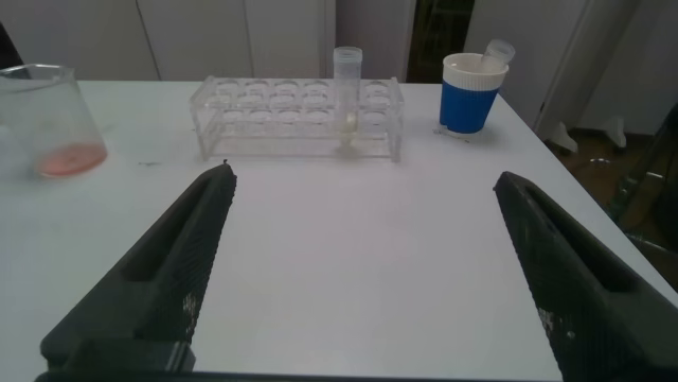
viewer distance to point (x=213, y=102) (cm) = 39
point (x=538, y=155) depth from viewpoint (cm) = 42
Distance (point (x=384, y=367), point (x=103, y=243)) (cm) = 27
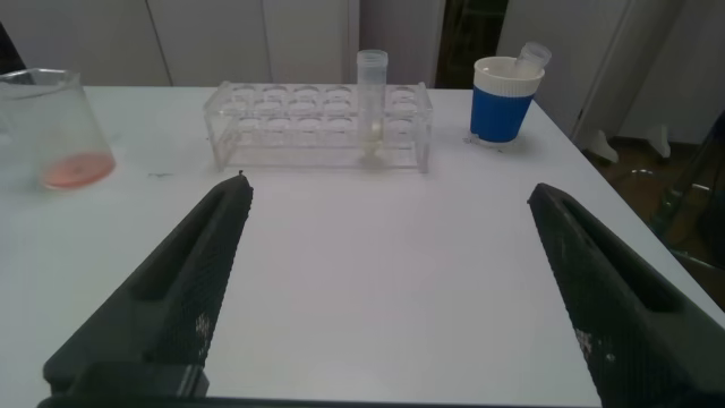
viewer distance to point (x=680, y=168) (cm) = 165
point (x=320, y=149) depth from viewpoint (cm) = 43
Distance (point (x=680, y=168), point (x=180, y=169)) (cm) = 207
